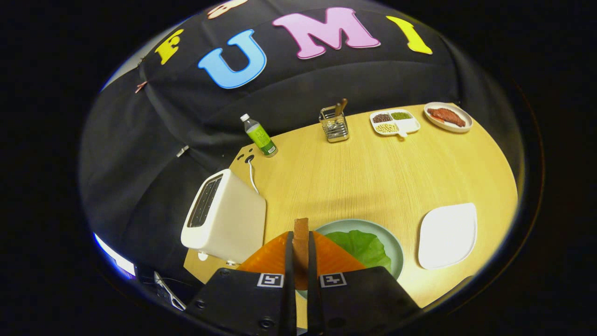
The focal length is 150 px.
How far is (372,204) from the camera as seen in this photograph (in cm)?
29.4

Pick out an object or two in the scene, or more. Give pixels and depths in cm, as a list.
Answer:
- green plate (396,242): 19.9 cm

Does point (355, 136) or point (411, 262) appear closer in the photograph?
point (411, 262)

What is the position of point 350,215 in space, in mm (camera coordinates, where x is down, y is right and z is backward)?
(99, 99, -299)

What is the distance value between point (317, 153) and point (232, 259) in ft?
1.381

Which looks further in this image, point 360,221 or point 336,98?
point 336,98

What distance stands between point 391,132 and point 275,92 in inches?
19.66

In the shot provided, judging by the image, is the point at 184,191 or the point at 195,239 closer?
the point at 195,239

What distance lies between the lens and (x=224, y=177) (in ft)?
0.922

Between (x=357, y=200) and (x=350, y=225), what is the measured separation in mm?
76

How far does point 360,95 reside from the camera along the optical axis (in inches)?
21.17

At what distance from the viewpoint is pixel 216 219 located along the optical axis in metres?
0.210

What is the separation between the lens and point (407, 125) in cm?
38.5

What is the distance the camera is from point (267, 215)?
1.277 ft

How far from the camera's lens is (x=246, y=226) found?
276mm

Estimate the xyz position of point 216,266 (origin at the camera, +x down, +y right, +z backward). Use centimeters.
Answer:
(32.0, -26.0, -32.2)

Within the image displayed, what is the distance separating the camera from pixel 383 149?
1.268ft

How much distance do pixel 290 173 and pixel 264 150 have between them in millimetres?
183
